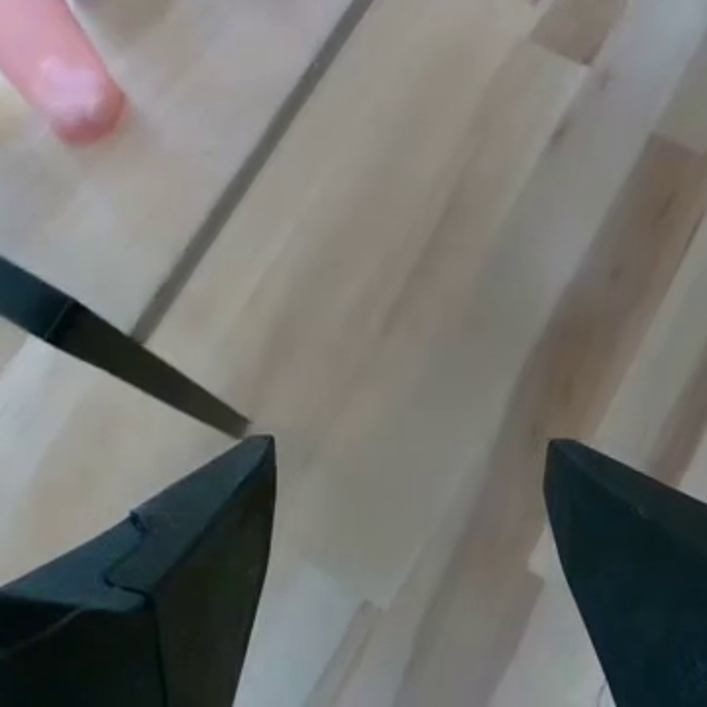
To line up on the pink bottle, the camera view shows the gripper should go up.
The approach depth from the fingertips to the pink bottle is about 62 mm.
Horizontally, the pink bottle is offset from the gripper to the left.
